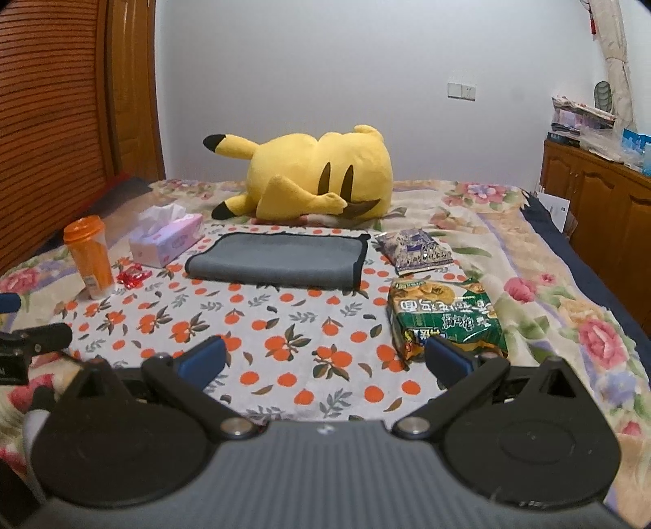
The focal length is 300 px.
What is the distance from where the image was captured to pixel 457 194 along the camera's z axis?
3.065 ft

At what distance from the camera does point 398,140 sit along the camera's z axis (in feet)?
5.31

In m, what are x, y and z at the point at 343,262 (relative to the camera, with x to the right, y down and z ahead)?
(0.029, -0.006, 0.507)

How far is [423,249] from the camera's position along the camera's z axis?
0.53 meters

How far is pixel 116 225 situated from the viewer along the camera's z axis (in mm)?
710

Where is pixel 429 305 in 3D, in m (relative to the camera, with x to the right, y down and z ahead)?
(0.127, 0.049, 0.357)

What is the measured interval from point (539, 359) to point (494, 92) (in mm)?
1692

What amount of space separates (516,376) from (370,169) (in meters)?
0.66

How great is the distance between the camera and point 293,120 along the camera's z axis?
164.9 cm

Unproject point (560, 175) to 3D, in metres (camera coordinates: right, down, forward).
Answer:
(1.334, -0.519, 1.272)

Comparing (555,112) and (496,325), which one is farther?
(555,112)

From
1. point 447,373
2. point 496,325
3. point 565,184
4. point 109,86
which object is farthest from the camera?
point 565,184

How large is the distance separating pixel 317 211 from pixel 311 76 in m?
1.26

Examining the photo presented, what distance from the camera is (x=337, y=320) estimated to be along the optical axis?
1.305ft

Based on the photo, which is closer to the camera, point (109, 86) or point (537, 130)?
point (109, 86)

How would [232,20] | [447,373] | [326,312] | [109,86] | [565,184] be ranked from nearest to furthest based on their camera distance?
1. [447,373]
2. [326,312]
3. [109,86]
4. [565,184]
5. [232,20]

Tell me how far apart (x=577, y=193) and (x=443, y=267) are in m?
1.30

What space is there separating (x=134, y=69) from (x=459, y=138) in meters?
2.09

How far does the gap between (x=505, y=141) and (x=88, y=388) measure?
1997 millimetres

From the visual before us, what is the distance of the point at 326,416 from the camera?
26.6cm

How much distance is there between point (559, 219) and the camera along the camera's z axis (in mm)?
1273

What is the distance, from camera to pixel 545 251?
1.991 feet

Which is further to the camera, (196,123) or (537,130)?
(196,123)
